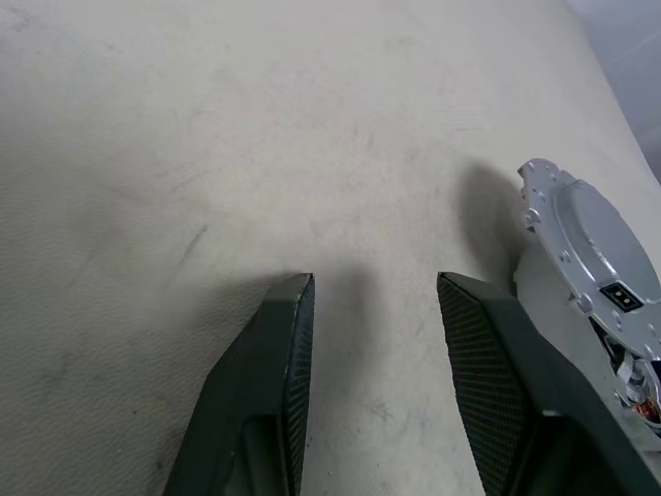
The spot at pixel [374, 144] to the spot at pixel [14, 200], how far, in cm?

I'd say 10.4 cm.

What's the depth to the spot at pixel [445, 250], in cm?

Somewhere near 14.2 cm.

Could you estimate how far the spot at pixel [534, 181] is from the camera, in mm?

171 mm.

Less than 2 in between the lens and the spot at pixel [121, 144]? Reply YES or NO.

NO

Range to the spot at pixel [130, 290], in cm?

Approximately 7.7 cm.

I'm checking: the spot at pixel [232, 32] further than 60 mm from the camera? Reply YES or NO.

YES

